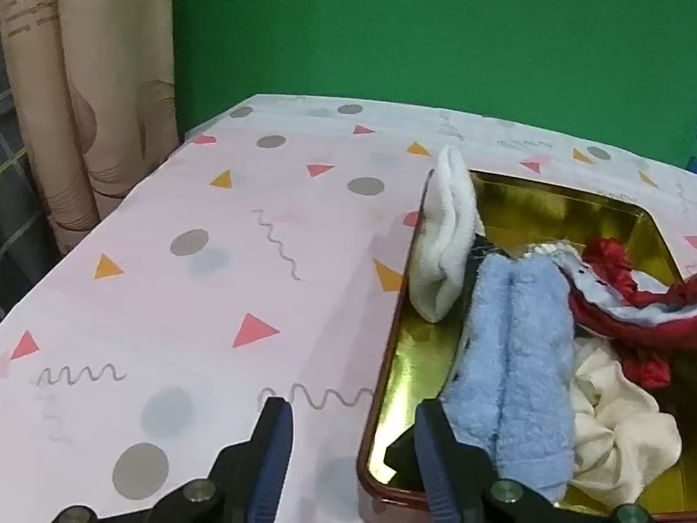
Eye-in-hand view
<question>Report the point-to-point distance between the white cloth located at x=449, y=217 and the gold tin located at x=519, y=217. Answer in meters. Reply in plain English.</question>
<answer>From the white cloth located at x=449, y=217 to the gold tin located at x=519, y=217 it is 0.115 meters.</answer>
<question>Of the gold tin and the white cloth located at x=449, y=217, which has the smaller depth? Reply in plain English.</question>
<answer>In this photo, of the gold tin and the white cloth located at x=449, y=217, the one closer to the camera is the white cloth.</answer>
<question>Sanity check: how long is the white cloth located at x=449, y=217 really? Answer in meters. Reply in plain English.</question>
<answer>At its longest, the white cloth located at x=449, y=217 measures roughly 0.094 meters.</answer>
